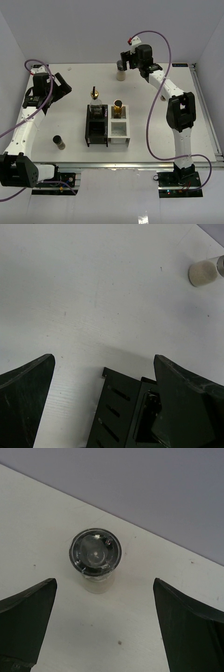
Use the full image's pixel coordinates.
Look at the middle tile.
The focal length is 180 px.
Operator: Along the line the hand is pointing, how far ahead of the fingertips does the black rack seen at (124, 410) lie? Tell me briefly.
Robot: About 1.0cm along the axis.
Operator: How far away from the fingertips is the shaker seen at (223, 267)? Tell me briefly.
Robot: About 40.1cm.
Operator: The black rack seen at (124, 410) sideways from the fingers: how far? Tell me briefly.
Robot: 2.8cm to the right, more or less.
